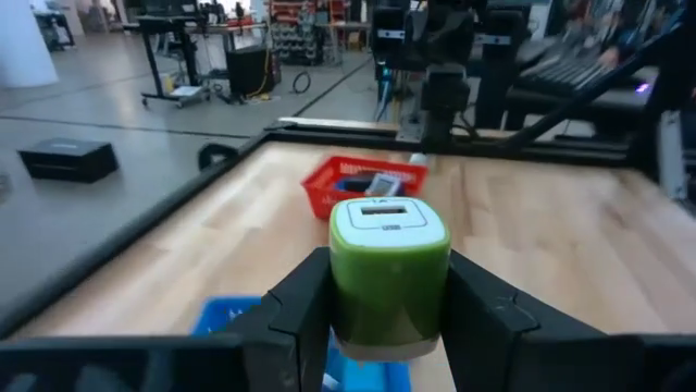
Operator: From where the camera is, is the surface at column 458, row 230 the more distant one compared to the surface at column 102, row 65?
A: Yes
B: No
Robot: B
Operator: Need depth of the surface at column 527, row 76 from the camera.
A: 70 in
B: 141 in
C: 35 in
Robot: C
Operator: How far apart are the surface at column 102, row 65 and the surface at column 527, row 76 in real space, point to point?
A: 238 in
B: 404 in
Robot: A
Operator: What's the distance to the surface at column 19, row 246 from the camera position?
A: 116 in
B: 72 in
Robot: B
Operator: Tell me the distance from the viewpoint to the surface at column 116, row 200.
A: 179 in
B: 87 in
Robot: B
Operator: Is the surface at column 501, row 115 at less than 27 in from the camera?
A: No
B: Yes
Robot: A
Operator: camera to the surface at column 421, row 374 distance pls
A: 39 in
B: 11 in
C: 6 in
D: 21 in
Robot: B
